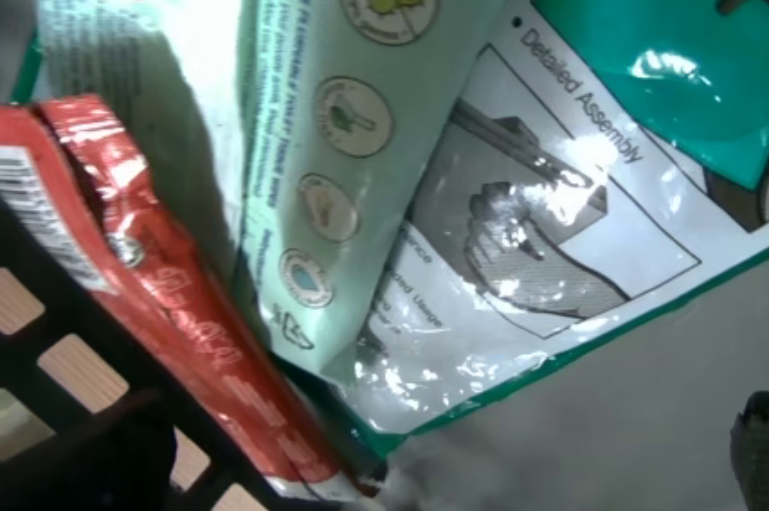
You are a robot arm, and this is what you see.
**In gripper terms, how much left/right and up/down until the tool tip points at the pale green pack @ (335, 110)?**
Move 1.6 cm left and 4.8 cm up to align with the pale green pack @ (335, 110).

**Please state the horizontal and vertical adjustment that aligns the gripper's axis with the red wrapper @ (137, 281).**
Slide 5.6 cm left and 1.4 cm up.

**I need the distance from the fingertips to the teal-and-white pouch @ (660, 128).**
Something like 5.8 cm.

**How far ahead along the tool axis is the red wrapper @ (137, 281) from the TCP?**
About 2.1 cm, forward only.

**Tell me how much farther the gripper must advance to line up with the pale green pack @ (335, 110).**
About 1.5 cm, forward only.

